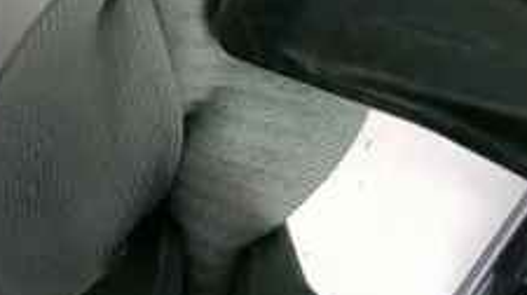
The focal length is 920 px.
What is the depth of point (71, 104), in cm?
11.9
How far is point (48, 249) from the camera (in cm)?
12.5
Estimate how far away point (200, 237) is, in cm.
12.7
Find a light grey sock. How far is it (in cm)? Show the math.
Pixel: (120, 115)
Edges: (43, 14), (310, 192)
Span in the image = √((310 - 43)² + (192 - 14)²) = 321 px
Real span ≈ 4.4 cm
Distance = focal length × real span / span in the image = 920 × 4.4 / 321 = 12.6 cm
